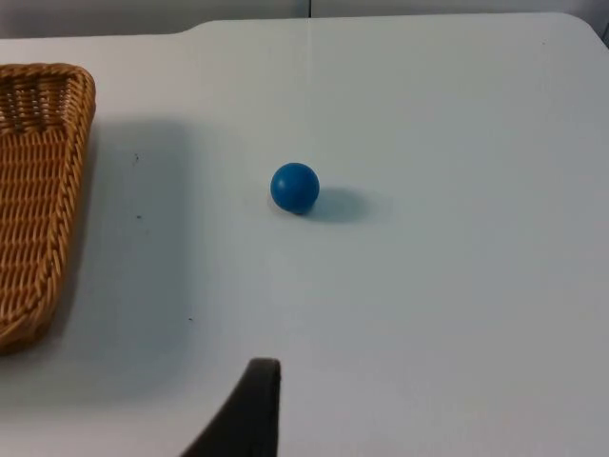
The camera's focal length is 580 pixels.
From where the picture was taken, pixel (x=145, y=128) is about 56 centimeters away.
The scene depth at the ball at (x=293, y=186) is 47 centimeters.
Seen from the camera, pixel (x=376, y=298) lies at a depth of 44 centimeters.
